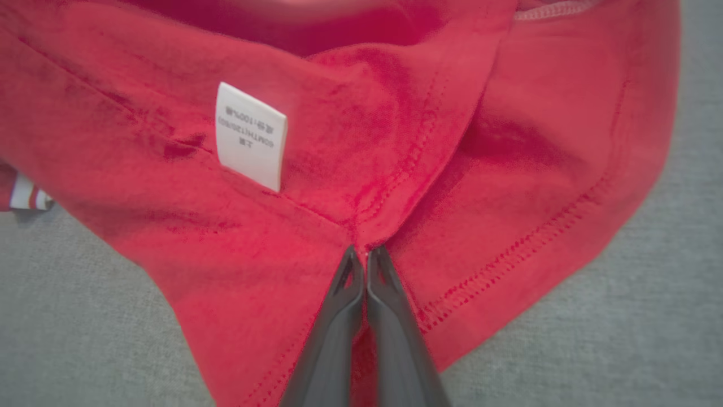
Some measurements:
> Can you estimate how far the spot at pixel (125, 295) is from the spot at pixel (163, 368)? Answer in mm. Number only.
41
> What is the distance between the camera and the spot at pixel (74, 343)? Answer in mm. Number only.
109
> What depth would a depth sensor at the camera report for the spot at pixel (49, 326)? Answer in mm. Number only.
118
